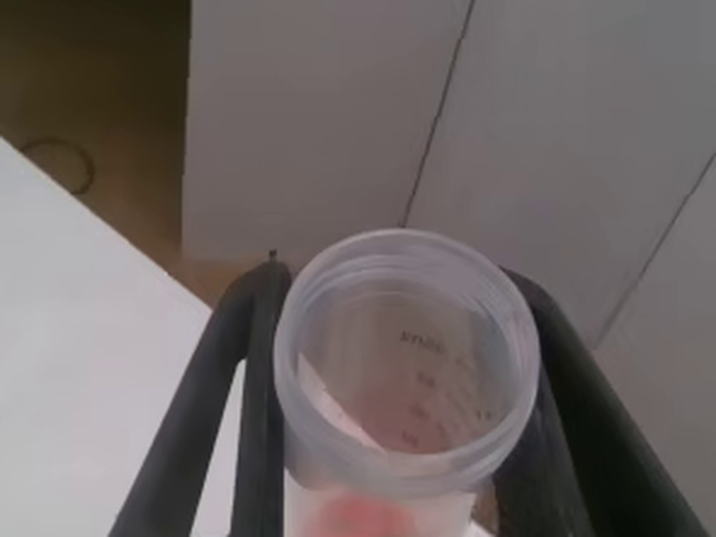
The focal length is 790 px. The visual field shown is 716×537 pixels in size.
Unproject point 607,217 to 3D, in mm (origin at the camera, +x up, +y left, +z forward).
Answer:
(71, -355, 1152)

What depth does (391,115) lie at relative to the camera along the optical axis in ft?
4.247

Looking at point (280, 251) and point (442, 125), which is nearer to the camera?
point (442, 125)

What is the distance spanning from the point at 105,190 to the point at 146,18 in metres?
0.757

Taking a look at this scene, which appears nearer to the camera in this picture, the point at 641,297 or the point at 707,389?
the point at 707,389

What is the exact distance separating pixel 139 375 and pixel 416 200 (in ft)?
3.373

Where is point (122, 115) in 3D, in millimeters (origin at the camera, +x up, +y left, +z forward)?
(363, 564, 1887)

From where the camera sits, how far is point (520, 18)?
1.125m

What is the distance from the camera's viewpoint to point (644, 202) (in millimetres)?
1107

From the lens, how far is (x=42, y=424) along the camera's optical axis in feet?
1.250

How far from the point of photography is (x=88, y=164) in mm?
1731

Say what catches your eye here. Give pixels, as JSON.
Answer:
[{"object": "tube", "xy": [396, 467]}]

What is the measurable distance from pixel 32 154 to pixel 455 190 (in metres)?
0.972

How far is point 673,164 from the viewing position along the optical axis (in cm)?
105.9

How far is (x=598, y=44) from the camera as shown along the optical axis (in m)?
1.061

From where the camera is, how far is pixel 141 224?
1.617 metres

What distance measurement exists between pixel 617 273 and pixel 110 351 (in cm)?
91.9

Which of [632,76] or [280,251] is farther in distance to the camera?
[280,251]
